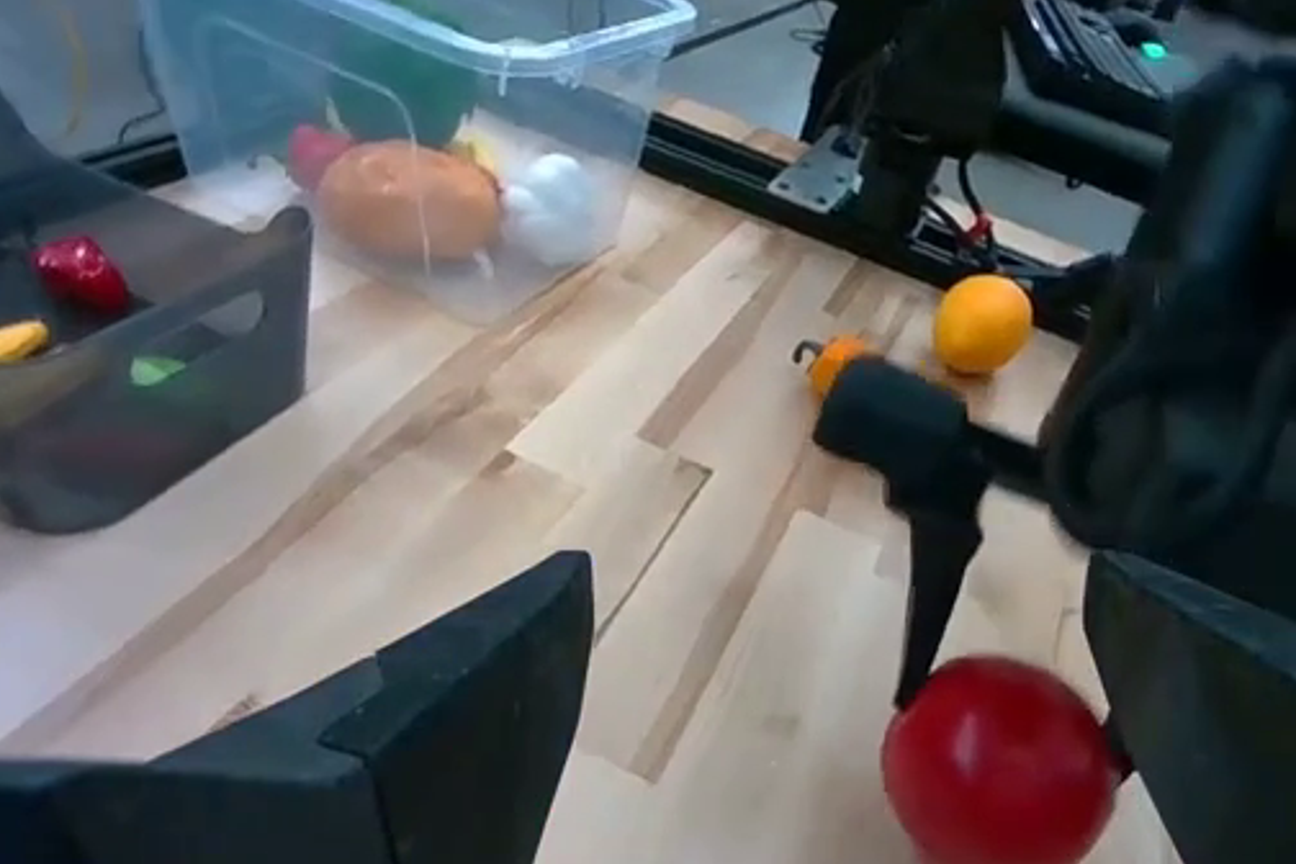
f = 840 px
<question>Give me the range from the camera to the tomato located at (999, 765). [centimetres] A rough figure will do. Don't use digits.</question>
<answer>twenty-four centimetres</answer>
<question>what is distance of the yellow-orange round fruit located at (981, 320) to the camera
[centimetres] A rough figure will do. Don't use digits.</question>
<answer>fifty centimetres</answer>
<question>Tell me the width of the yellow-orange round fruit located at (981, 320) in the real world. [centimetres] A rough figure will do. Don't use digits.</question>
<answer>six centimetres</answer>
